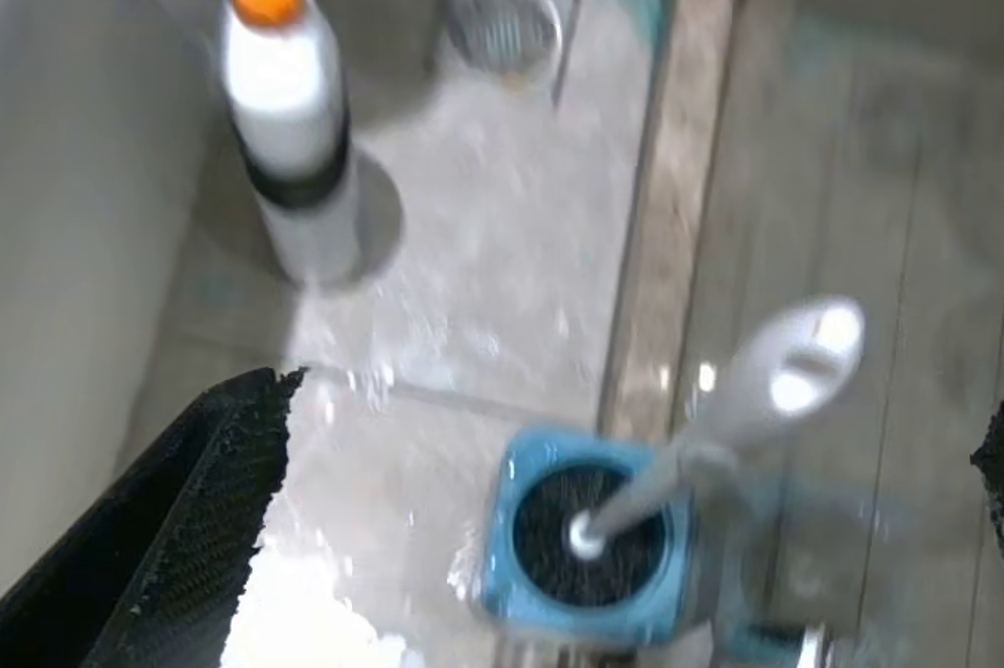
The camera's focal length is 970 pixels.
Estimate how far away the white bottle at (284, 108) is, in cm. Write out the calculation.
True size ~ 5.5 cm
Opposite edges: (232, 115), (345, 100)
Size in the image = sqrt((345 - 232)**2 + (115 - 100)**2) = 114 px
Distance from the camera = focal length * true size / size in the image = 970 * 5.5 / 114 = 46.8 cm
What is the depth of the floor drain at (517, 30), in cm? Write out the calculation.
True size ~ 8.2 cm
Opposite edges: (449, 30), (559, 30)
Size in the image = 559 - 449 = 110 px
Distance from the camera = focal length * true size / size in the image = 970 * 8.2 / 110 = 72.3 cm
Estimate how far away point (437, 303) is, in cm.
67.4
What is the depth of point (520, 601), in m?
0.481
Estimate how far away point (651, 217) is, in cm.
65.7
